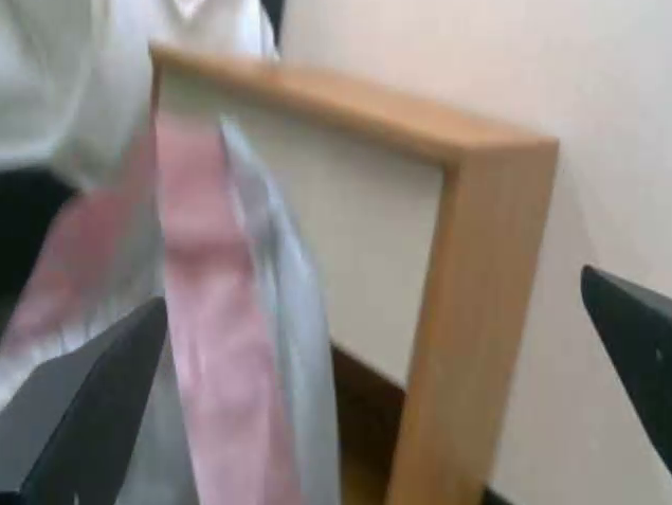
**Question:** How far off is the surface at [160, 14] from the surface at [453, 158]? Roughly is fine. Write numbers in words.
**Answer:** Forty-six centimetres

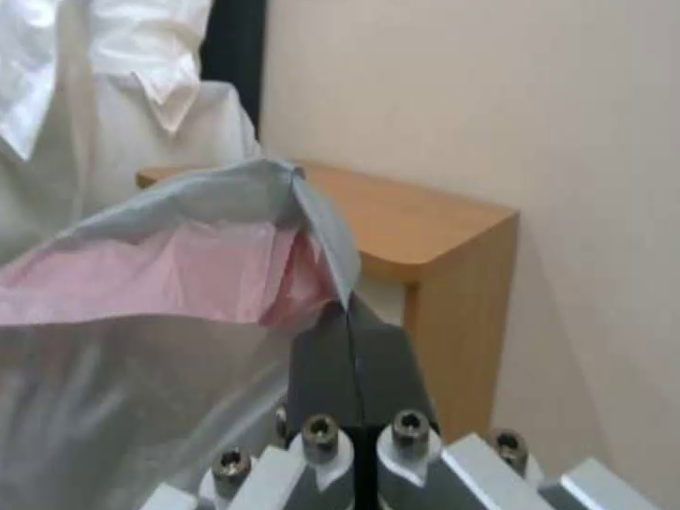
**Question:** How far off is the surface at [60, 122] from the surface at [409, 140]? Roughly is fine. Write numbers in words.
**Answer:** Forty-eight centimetres

